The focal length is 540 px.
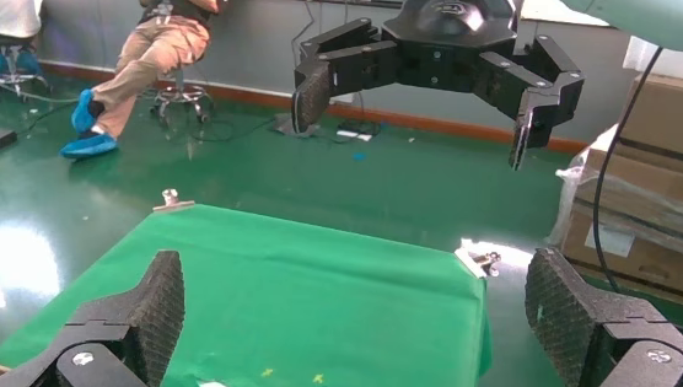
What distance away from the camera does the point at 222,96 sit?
3448mm

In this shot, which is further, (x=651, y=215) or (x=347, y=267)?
(x=651, y=215)

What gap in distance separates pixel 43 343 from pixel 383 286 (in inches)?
19.04

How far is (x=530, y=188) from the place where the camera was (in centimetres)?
268.9

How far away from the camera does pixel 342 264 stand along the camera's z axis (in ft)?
2.833

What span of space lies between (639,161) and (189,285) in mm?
1503

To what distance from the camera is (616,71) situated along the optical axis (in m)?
2.538

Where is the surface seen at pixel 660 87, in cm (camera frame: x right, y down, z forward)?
(94.0, -30.9, 163.2)

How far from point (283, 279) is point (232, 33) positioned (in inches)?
107.40

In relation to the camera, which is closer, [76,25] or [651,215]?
[651,215]

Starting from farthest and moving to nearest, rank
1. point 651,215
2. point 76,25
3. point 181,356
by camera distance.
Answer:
point 76,25 > point 651,215 > point 181,356

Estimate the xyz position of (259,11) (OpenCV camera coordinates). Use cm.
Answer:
(-47.2, -103.5, 313.5)

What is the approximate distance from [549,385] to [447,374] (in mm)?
1026

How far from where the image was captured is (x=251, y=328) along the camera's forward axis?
0.725 m

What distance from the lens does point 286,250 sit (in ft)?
2.924

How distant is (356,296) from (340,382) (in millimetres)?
168

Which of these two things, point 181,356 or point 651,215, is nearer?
point 181,356

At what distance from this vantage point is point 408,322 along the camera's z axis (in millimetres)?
753

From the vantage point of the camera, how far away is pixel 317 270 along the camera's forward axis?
84.7 centimetres

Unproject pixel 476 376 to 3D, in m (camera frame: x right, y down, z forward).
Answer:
(0.172, 0.235, 0.672)

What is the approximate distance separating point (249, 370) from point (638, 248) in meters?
1.610

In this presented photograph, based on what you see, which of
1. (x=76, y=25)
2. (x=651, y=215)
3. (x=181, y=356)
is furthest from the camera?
(x=76, y=25)

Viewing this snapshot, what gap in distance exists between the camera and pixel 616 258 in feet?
6.129
